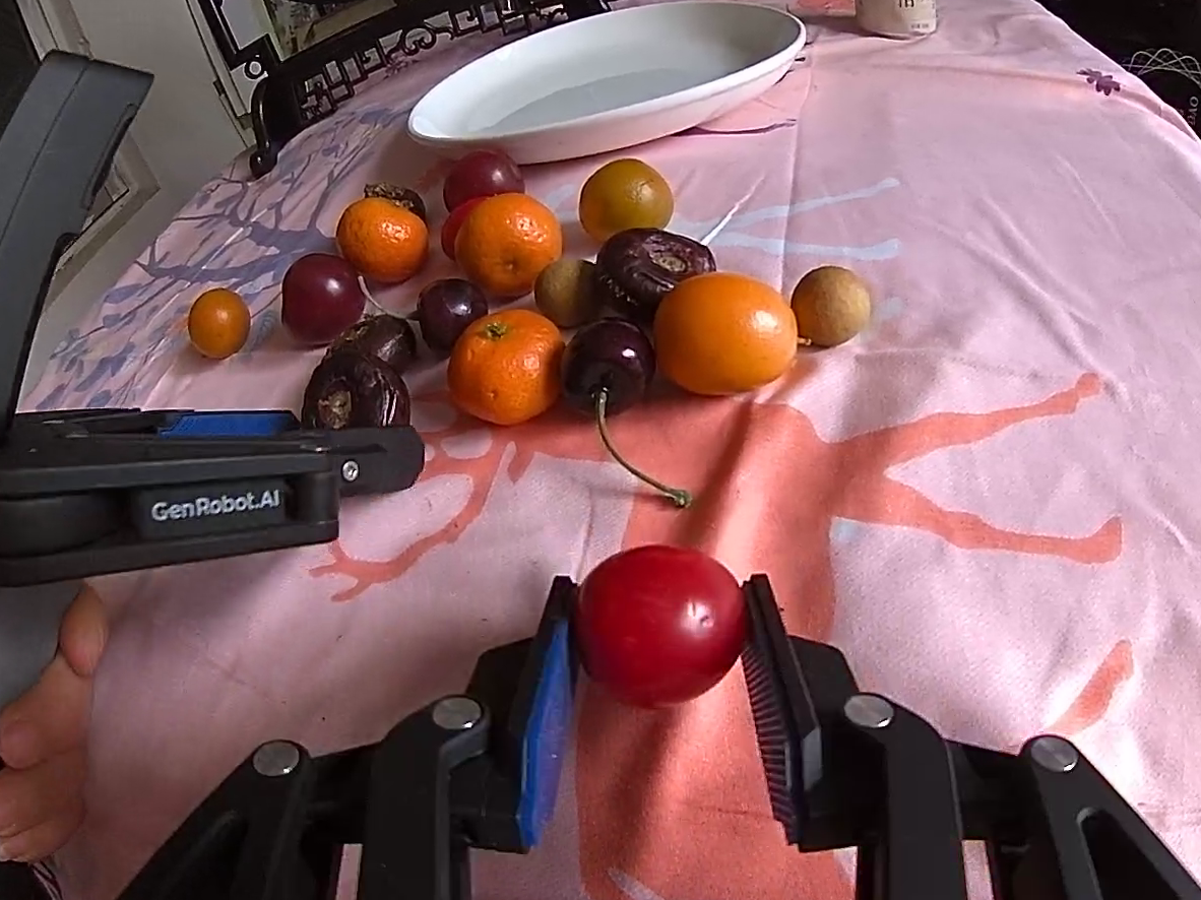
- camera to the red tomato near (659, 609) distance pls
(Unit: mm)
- Approximately 101 millimetres.
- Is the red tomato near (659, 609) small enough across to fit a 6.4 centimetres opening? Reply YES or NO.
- YES
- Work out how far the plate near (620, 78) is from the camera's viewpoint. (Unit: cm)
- About 37.9 centimetres.
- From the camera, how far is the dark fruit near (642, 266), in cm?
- It's 19.3 centimetres away.
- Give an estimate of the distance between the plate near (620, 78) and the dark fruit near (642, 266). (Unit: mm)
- Roughly 268 millimetres in a straight line.
